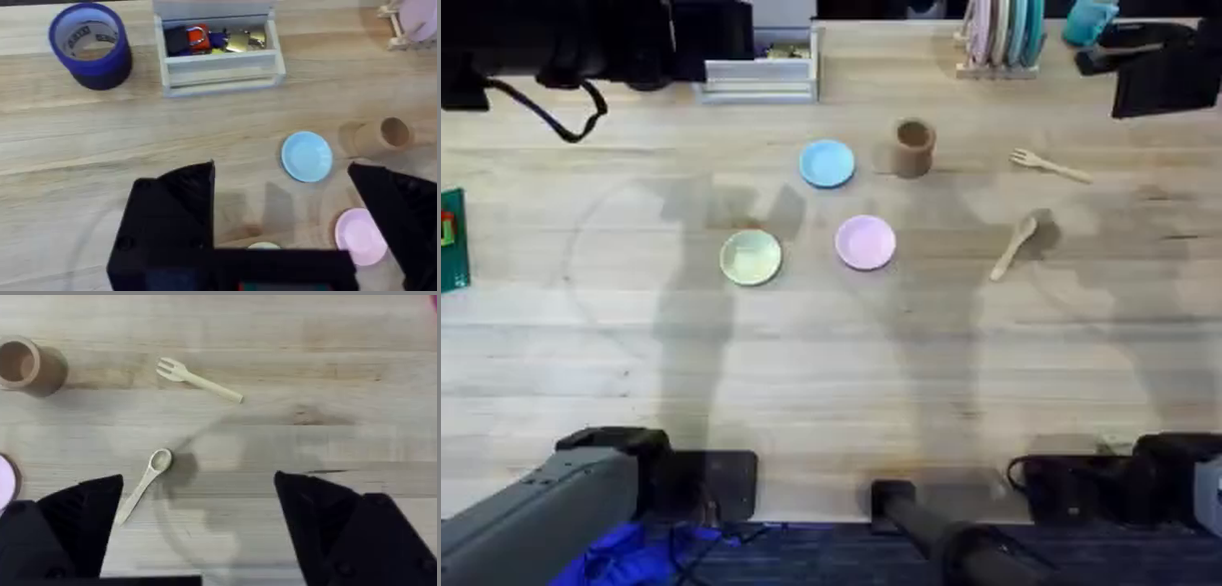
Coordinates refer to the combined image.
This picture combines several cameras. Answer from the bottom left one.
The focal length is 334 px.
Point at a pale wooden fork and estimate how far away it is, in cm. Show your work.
Position in the image: (197, 380)
Opposite edges: (156, 363), (242, 398)
Size in the image = √((242 − 156)² + (398 − 363)²) = 93 px
Real size ≈ 11.6 cm
Depth = focal length × real size / size in the image = 334 × 11.6 / 93 = 41.7 cm
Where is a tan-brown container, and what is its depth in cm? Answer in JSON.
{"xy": [19, 364], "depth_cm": 40.4}
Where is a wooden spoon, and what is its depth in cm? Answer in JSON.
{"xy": [142, 485], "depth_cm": 41.5}
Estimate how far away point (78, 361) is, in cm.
41.8
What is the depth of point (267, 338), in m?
0.417
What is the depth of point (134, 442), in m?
0.418
